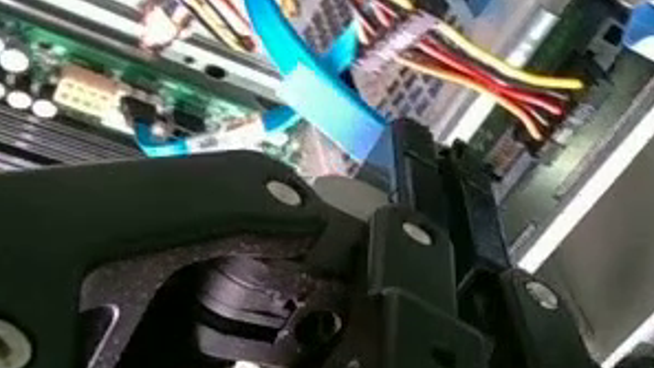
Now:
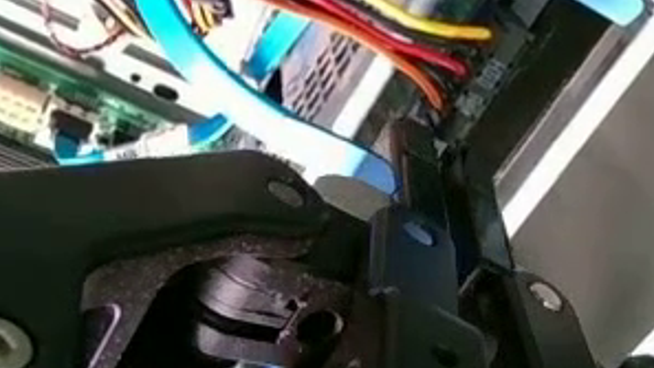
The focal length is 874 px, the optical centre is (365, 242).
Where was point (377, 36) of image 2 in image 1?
[485, 81]
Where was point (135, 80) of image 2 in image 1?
[189, 62]
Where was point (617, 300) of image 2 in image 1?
[635, 254]
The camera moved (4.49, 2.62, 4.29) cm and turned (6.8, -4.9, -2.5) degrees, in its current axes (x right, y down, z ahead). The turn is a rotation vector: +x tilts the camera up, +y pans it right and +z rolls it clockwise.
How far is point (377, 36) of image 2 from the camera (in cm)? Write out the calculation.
Same point in image 1: (485, 81)
Lens distortion: small
Without the rotation = (485, 81) rotated by (-6.8, 4.9, 2.5) degrees = (565, 192)
Shift in x = 565 - 377 = 188 px
Pixels from centre = 565 - 365 = 200 px
Depth = (focal length * move right - pixels from centre * move ahead) / shift = (874 * 4.49 - 200 * 4.29) / 188 = (3924.26 - 858) / 188 = 3066.26 / 188 = 16.3 cm
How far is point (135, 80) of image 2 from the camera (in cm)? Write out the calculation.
Same point in image 1: (189, 62)
Lens distortion: small
Without the rotation = (189, 62) rotated by (-6.8, 4.9, 2.5) degrees = (274, 164)
Shift in x = 274 - 135 = 139 px
Pixels from centre = 274 - 365 = -91 px
Depth = (focal length * move right - pixels from centre * move ahead) / shift = (874 * 4.49 - (-91) * 4.29) / 139 = (3924.26 - (-390.39)) / 139 = 4314.65 / 139 = 31.0 cm
